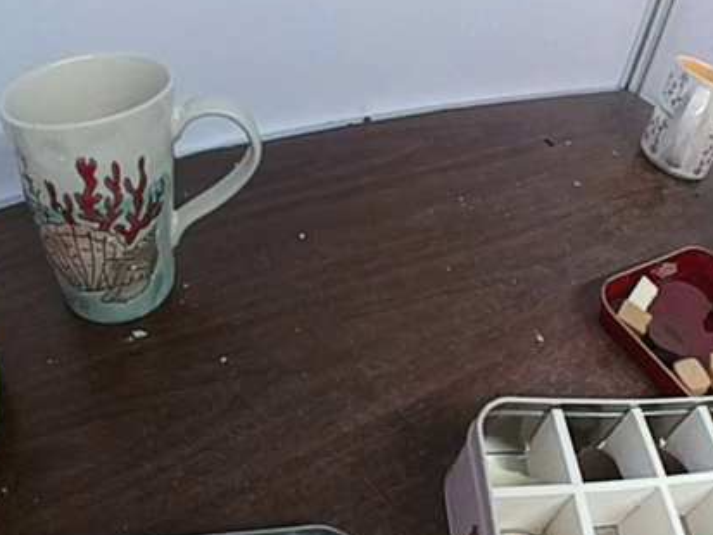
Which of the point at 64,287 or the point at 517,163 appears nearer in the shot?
the point at 64,287

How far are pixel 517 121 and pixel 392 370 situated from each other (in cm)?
38.9

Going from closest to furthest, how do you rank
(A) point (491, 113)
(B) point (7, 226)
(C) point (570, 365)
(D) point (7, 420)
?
(D) point (7, 420) < (C) point (570, 365) < (B) point (7, 226) < (A) point (491, 113)

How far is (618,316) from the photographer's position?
0.362 m

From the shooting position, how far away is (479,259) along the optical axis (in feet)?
1.375

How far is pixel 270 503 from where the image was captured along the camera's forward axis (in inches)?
10.25

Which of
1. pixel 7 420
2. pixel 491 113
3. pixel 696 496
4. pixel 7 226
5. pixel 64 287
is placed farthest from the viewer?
pixel 491 113

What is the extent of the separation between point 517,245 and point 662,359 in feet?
0.470

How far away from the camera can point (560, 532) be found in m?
0.230

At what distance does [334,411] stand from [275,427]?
3.3 centimetres

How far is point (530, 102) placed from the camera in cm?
66.1

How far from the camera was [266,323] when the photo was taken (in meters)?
0.347

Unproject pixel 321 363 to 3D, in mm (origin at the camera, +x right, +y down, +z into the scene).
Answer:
(-20, 55, 330)

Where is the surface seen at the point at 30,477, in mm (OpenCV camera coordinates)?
(-165, 103, 248)

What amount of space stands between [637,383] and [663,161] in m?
0.340

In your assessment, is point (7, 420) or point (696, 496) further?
point (7, 420)

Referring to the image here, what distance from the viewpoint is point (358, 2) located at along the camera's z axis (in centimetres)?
50.7

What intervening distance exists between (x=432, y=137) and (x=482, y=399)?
1.010 feet

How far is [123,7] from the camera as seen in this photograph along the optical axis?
0.395 m

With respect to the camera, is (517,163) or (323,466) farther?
(517,163)

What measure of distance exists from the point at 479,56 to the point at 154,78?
1.460 ft

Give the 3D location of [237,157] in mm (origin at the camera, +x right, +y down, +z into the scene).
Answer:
(-101, -94, 483)

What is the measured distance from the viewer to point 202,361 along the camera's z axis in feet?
1.048
